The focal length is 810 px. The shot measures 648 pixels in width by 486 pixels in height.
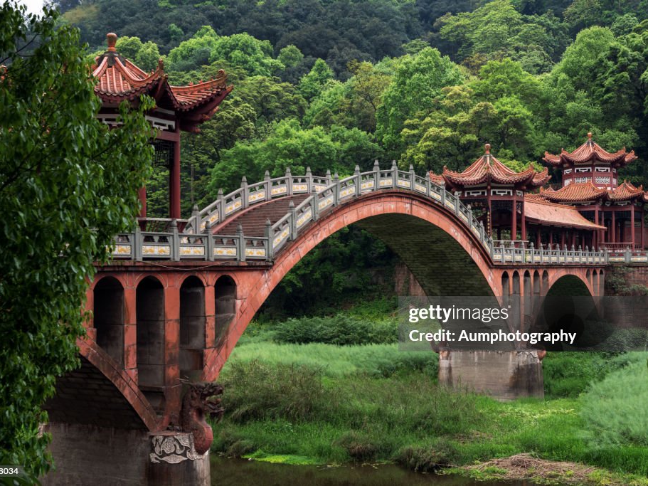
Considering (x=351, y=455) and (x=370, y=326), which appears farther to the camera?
(x=370, y=326)

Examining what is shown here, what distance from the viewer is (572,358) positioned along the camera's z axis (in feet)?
137

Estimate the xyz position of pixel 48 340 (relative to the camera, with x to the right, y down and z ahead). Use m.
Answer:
(-3.11, 1.10, 9.10)

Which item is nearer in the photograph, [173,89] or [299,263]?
[173,89]

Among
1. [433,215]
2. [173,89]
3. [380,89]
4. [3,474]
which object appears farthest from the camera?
[380,89]

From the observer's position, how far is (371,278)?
6167 centimetres

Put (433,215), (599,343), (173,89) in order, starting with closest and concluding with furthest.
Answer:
(173,89) → (433,215) → (599,343)

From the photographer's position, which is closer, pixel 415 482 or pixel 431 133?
pixel 415 482

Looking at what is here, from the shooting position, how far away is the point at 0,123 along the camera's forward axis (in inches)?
333

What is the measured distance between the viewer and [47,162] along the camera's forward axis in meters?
8.72

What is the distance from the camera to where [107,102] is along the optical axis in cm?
1836

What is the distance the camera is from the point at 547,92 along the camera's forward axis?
69799 mm

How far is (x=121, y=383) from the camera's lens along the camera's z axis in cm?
1697

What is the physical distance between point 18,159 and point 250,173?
49.4 metres

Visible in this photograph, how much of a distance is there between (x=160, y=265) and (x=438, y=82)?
55.9 m

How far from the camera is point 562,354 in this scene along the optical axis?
43.0 metres

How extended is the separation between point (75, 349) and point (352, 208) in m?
19.0

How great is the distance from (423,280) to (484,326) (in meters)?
3.73

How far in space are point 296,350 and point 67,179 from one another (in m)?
38.1

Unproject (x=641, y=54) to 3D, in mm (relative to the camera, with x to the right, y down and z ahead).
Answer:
(24783, -14693, 62808)

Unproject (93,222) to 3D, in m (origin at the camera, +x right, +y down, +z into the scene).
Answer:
(-2.67, -0.24, 9.38)

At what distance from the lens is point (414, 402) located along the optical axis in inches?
1245

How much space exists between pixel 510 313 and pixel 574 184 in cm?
2061
